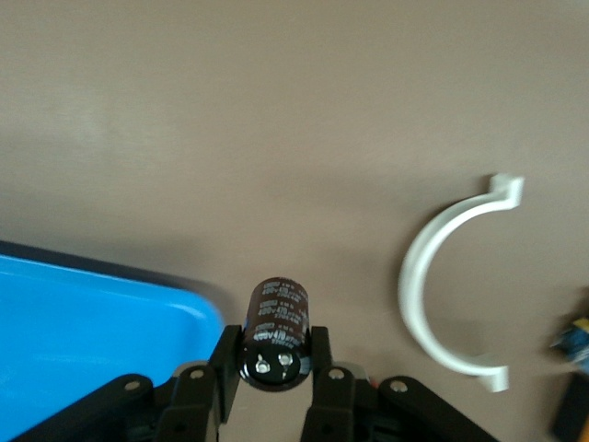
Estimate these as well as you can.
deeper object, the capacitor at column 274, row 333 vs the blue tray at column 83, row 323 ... The blue tray
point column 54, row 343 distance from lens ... 29 centimeters
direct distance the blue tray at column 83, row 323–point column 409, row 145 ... 31 centimeters
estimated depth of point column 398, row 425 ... 10 centimeters
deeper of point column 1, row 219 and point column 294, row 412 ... Point column 294, row 412
